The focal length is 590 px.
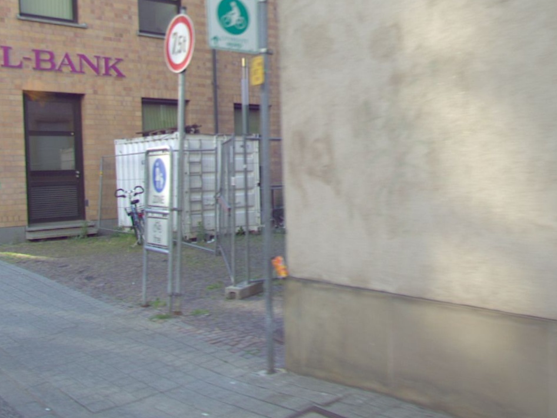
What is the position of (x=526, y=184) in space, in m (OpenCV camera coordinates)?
(1.27, -0.12, 2.96)

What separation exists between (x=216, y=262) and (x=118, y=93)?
7241 millimetres

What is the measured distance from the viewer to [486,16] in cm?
308

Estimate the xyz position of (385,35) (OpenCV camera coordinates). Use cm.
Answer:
(67, -105, 358)

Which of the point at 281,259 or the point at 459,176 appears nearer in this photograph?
the point at 459,176

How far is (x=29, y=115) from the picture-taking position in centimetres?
1443

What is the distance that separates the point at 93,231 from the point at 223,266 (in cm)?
657

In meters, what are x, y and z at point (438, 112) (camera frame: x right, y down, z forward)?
(0.92, -0.54, 3.33)

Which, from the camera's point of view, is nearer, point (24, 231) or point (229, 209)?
point (229, 209)

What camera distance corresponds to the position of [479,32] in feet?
10.2

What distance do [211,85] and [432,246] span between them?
47.7 feet

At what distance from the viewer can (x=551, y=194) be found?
289 cm

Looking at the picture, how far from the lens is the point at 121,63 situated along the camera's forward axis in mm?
15367

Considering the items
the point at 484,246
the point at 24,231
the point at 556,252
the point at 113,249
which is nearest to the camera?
the point at 556,252

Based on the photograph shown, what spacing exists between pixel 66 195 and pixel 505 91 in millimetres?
13726

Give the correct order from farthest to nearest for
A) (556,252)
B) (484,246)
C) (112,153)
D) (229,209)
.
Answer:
1. (112,153)
2. (229,209)
3. (484,246)
4. (556,252)

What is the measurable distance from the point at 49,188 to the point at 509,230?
13.7 meters

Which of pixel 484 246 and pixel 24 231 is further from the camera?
pixel 24 231

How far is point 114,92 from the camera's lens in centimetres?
1536

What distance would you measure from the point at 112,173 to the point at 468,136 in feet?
43.6

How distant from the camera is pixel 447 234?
3.34 meters

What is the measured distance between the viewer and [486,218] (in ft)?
10.3

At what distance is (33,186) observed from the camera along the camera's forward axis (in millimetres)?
14558
